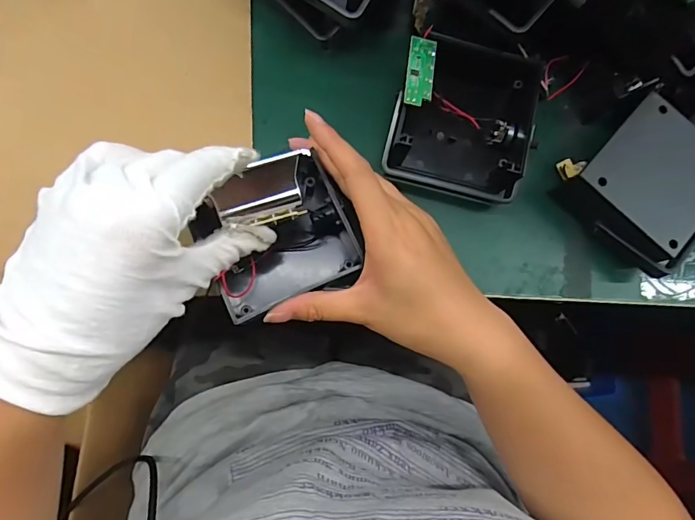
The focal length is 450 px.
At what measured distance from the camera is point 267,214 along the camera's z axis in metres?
0.25

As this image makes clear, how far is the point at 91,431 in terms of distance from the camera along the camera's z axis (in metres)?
0.47

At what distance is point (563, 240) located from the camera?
0.32 m

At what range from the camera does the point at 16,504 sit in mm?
228

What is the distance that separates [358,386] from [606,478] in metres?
0.21

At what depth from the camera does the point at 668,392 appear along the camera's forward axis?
92.4cm

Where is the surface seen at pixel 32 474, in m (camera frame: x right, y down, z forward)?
(-0.156, 0.107, 0.224)

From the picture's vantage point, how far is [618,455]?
29.3cm

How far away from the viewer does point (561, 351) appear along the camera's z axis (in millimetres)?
1070

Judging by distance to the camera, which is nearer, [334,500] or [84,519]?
[334,500]

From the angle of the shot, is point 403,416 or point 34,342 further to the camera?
point 403,416

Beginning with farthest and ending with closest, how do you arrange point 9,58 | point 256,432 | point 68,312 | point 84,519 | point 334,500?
point 84,519
point 256,432
point 9,58
point 334,500
point 68,312

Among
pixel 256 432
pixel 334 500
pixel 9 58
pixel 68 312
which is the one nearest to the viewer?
pixel 68 312

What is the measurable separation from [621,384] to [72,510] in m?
1.02

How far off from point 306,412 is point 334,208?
216mm

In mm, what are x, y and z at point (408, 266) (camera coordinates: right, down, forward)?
(33, 4, 245)

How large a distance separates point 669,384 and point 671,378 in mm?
18

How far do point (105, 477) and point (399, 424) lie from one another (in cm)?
30.5

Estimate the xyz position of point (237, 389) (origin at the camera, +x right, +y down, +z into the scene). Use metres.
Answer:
(-0.105, 0.124, 0.431)

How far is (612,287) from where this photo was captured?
1.081ft

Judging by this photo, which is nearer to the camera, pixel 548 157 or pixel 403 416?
pixel 548 157

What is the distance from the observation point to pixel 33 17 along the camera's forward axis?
0.31m

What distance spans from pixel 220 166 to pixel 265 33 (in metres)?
0.16
